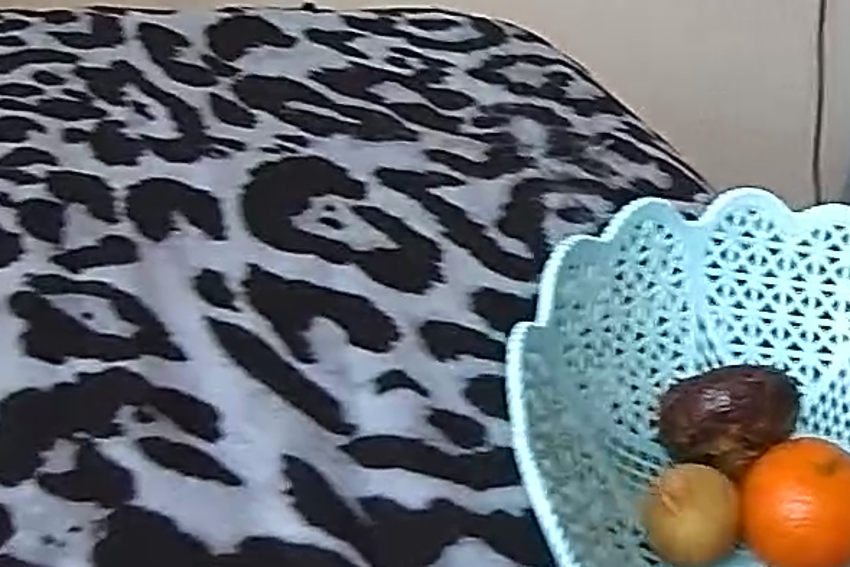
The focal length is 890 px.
- Once the photo is flipped top to bottom, which side of the frame holds the dark wrinkled fruit located at (729,414), right or left?
1) left
2) right
- 2)
- The dark wrinkled fruit located at (729,414) should sit in the middle of the final image. Trimming is not allowed, only adding canvas: which side, right or left?
1) right
2) left
- 1)
